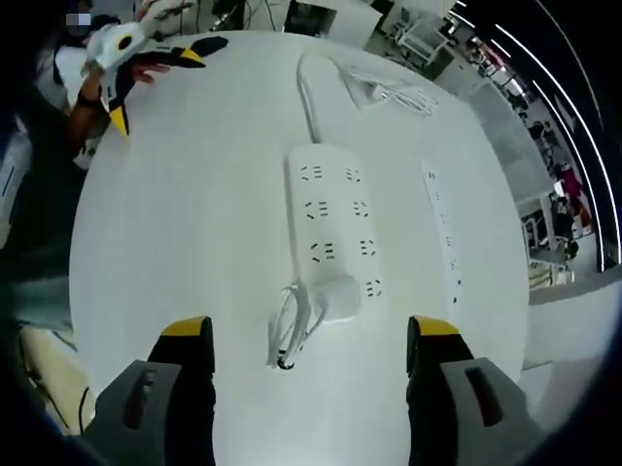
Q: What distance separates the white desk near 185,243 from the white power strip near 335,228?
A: 16.5 cm
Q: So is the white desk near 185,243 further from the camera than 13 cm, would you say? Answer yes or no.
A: yes
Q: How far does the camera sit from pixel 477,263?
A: 31.4 cm
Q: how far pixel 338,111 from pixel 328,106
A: 1.9 cm
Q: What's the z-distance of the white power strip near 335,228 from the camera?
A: 21.2 cm
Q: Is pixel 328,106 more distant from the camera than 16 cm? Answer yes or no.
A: yes
